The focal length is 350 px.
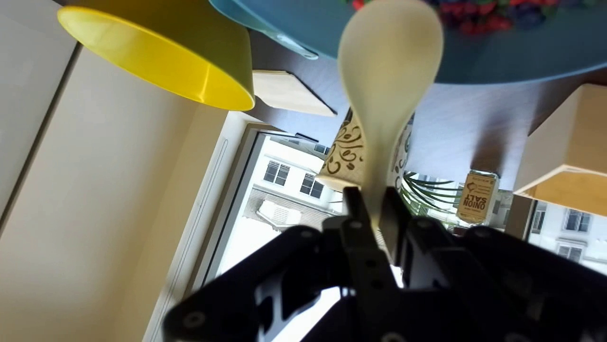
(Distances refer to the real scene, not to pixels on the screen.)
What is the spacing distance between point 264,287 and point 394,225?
0.067m

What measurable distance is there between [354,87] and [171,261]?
5.521ft

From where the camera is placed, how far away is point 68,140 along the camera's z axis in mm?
1544

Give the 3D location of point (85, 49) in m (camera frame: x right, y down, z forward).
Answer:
(-0.977, -0.543, 1.541)

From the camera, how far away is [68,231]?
5.174ft

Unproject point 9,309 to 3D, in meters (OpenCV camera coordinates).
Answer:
(-1.249, 0.578, 1.465)

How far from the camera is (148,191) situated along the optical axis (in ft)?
5.896

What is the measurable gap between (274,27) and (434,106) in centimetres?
24.8

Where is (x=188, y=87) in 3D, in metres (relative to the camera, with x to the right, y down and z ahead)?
(-0.139, -0.101, 0.411)

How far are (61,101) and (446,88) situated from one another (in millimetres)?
1694

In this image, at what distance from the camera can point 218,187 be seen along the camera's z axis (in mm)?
1760

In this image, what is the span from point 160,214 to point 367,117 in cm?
185.2

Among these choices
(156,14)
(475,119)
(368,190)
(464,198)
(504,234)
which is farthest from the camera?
(464,198)

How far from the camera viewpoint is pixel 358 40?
5.42 inches

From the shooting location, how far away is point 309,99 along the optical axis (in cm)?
48.4

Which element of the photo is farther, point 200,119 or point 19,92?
point 200,119

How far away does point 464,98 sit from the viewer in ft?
1.081

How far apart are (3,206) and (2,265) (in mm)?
241

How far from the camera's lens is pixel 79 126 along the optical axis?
1566mm

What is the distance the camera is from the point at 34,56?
143.2cm

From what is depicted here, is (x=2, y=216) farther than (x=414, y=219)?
Yes

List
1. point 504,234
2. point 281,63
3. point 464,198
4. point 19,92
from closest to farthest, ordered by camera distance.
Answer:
point 504,234
point 281,63
point 464,198
point 19,92

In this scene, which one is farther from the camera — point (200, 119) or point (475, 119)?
point (200, 119)
